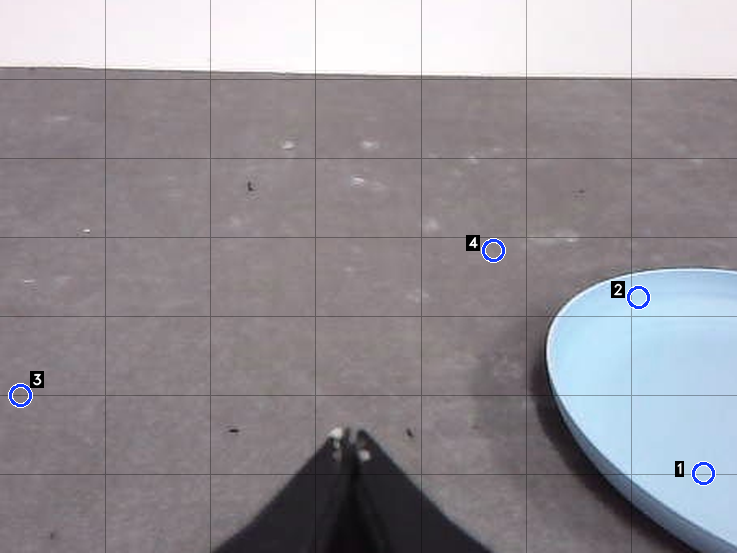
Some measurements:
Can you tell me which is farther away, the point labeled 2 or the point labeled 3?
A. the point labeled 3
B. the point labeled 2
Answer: B
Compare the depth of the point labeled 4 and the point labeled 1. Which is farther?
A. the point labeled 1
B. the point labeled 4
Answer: B
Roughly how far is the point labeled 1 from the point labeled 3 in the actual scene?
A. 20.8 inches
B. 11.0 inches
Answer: B
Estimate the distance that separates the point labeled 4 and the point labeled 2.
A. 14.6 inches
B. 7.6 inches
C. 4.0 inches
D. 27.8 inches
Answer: C
